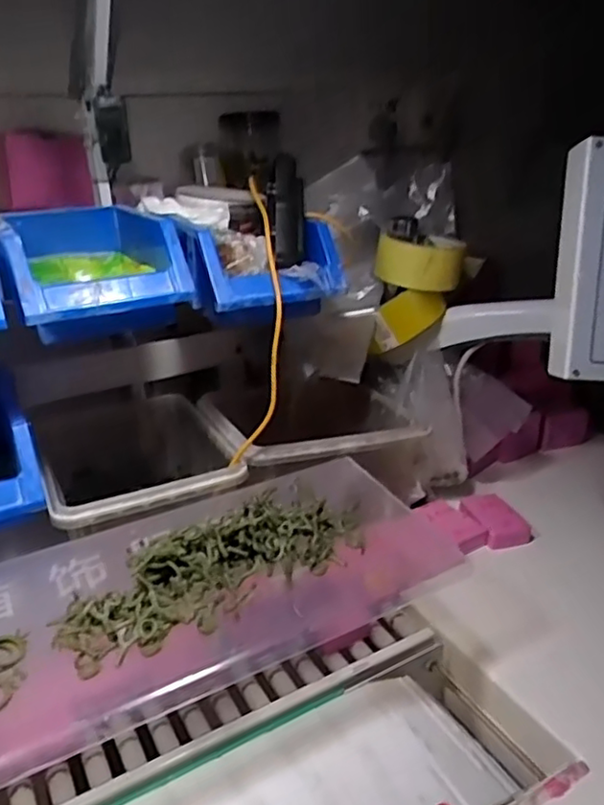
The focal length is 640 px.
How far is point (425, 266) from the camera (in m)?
0.642
